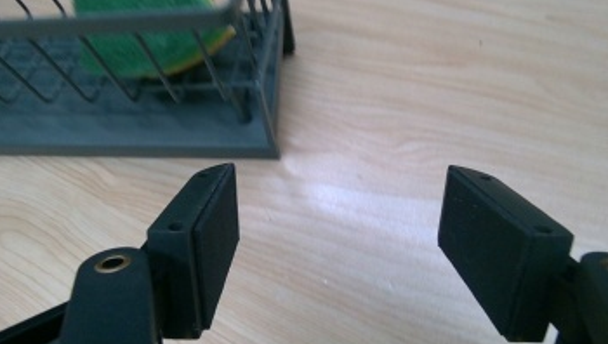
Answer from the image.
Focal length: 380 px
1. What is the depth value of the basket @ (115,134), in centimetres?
~24.0 cm
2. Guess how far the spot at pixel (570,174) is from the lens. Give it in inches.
~8.0 in
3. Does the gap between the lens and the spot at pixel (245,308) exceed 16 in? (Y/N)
N
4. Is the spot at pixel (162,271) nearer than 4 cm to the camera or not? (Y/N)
N
